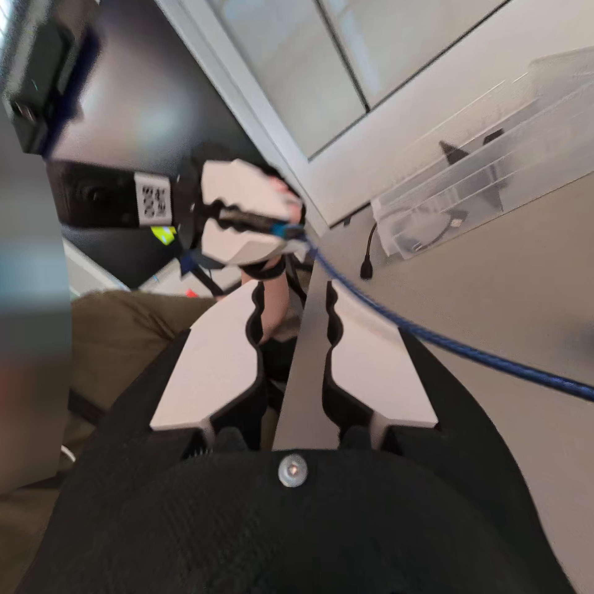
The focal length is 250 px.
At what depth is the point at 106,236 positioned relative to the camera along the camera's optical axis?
5.943 feet

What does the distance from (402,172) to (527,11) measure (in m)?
2.66

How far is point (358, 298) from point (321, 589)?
0.09m

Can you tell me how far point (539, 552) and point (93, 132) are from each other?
2.01 metres

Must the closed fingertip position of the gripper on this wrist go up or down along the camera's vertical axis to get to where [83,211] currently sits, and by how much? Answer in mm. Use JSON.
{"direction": "up", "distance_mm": 52}

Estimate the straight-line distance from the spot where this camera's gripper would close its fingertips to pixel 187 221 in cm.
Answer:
12.3

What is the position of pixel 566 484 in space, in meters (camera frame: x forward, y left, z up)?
(0.146, -0.157, -0.110)

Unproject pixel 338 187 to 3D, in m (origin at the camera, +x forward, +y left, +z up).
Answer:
(2.702, -0.451, 1.193)

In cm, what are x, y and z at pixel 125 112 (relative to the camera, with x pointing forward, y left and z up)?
(128.8, 88.5, 95.4)

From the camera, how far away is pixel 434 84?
210.6 cm

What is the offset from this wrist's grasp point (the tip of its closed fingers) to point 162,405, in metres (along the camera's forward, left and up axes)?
(-0.078, 0.035, -0.036)

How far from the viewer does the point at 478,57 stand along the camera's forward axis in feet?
6.44

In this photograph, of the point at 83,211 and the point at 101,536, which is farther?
the point at 83,211

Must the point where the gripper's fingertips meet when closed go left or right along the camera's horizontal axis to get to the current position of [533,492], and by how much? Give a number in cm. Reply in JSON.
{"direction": "right", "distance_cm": 14.5}

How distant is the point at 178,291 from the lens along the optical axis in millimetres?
3091

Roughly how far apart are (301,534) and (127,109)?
1808 millimetres

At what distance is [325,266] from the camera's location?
0.15 m

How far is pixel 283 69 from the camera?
2.24 meters

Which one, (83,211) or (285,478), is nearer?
(285,478)

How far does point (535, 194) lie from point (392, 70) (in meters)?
2.61

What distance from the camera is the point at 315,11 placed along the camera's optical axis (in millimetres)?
2005

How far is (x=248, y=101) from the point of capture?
7.774 ft

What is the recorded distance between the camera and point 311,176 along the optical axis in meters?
2.69

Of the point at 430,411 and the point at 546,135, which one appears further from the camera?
the point at 546,135

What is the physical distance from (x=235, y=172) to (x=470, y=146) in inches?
19.47

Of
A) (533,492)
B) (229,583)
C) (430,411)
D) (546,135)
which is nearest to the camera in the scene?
(229,583)

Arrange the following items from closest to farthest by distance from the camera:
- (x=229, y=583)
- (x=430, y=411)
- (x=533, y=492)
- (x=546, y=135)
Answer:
(x=229, y=583)
(x=430, y=411)
(x=533, y=492)
(x=546, y=135)
